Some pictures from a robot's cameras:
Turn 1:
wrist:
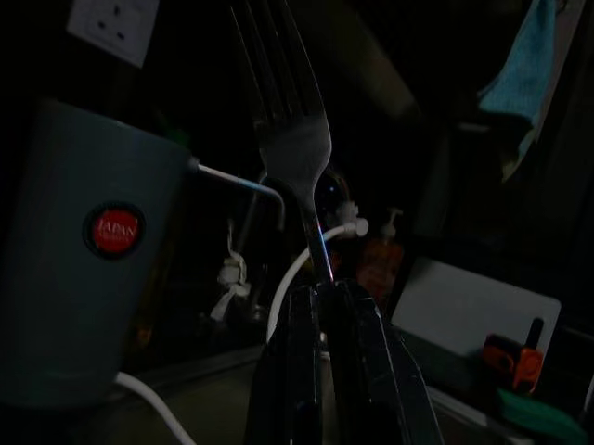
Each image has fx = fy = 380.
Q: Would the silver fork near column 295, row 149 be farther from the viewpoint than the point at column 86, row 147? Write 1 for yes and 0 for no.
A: 0
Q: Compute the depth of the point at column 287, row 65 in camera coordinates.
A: approx. 5.0in
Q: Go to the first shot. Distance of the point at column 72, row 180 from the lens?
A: approx. 10.7in
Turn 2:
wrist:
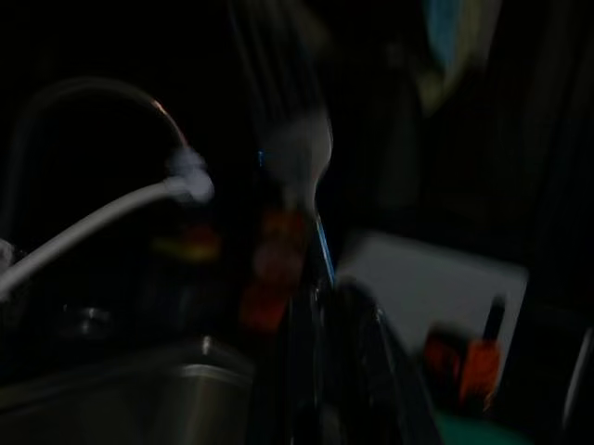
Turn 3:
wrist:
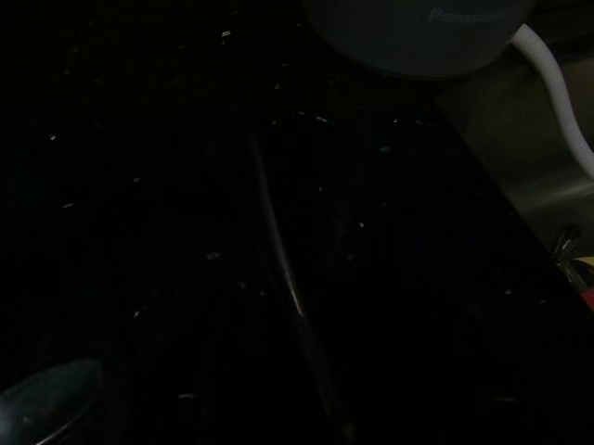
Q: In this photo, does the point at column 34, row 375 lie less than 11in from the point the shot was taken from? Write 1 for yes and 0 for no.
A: 1
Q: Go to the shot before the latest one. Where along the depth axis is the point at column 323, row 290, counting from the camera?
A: approx. 3.9in
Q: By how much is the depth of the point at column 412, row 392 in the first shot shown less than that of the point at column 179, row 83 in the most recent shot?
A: 4.4in
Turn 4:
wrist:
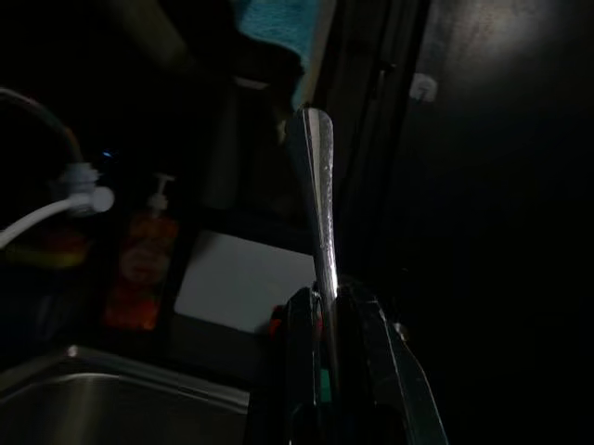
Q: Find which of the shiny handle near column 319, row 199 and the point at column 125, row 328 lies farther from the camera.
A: the point at column 125, row 328
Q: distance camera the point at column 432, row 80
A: approx. 34.4in
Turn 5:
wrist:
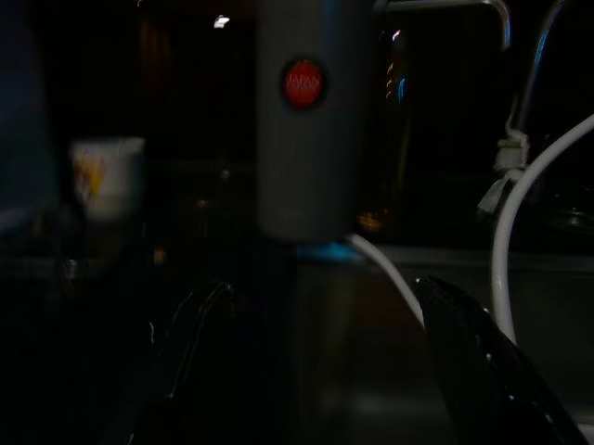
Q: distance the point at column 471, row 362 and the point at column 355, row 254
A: approx. 14.9in
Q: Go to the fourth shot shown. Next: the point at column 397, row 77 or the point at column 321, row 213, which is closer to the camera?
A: the point at column 321, row 213
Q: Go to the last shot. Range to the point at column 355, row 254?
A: approx. 17.9in
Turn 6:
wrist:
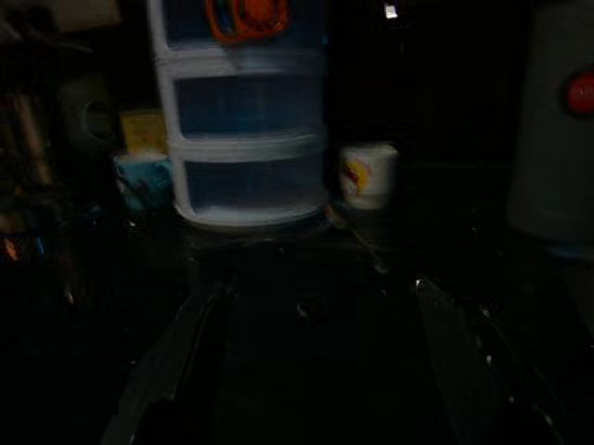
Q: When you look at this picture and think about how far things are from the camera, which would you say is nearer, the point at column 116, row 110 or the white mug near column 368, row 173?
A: the white mug near column 368, row 173
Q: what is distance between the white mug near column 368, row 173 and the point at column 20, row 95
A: approx. 21.2in
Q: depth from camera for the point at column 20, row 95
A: approx. 22.8in
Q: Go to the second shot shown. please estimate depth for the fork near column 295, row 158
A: approx. 4.8in
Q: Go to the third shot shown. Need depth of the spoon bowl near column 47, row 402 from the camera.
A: approx. 4.4in
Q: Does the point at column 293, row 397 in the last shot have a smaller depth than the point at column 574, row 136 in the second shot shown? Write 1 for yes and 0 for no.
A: 1
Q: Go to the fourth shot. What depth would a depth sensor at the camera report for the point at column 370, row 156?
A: approx. 34.4in
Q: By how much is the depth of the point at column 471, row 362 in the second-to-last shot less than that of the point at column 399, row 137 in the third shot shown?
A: 3.8in
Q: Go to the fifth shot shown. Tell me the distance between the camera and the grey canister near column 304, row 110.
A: approx. 15.1in
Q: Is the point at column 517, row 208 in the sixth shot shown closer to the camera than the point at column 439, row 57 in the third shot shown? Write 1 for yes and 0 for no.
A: 0
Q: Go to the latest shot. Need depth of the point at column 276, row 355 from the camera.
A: approx. 11.1in
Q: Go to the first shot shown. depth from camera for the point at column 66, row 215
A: approx. 10.7in
